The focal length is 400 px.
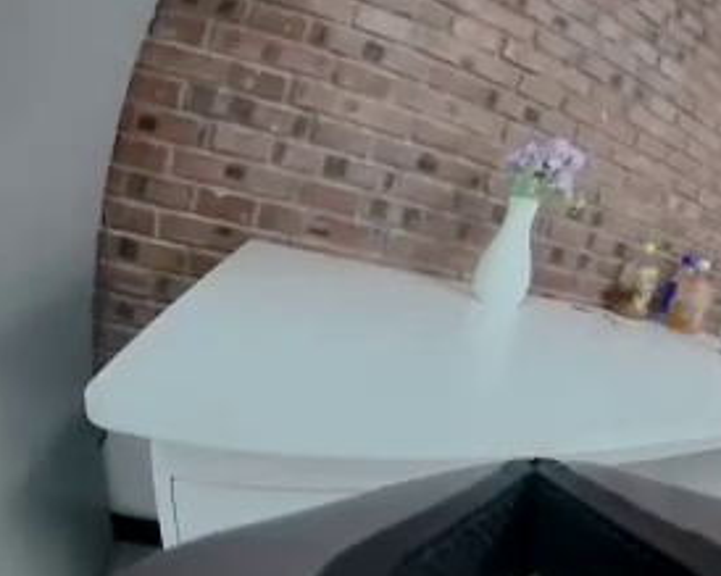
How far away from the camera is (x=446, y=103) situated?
2.518 feet

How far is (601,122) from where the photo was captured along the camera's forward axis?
0.788 metres

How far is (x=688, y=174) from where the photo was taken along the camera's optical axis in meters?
0.834

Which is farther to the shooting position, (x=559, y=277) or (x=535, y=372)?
(x=559, y=277)

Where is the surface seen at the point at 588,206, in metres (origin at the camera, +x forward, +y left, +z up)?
(0.843, -0.537, 0.204)

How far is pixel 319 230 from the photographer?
0.820 m

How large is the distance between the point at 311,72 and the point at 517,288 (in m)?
0.566

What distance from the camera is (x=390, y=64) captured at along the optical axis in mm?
745

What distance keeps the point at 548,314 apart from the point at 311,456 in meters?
0.622

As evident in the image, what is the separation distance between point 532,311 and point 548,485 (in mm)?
684

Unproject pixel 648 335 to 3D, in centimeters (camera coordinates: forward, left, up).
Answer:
(70.7, -61.1, -11.5)

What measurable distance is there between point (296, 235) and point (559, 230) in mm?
587

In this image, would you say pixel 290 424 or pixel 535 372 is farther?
pixel 535 372

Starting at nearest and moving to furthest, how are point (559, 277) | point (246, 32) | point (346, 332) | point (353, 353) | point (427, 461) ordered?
1. point (427, 461)
2. point (353, 353)
3. point (346, 332)
4. point (246, 32)
5. point (559, 277)

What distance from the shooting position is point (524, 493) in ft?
0.307

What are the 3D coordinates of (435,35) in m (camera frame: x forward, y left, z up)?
(0.731, -0.116, 0.514)

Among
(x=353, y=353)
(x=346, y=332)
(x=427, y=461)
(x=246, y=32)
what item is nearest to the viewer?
(x=427, y=461)

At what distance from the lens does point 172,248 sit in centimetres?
81.1

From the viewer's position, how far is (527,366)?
432mm

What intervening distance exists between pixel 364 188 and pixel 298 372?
535 mm

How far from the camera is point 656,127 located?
2.609ft

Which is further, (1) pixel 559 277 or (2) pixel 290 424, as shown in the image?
(1) pixel 559 277

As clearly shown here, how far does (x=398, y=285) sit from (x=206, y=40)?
1.915ft
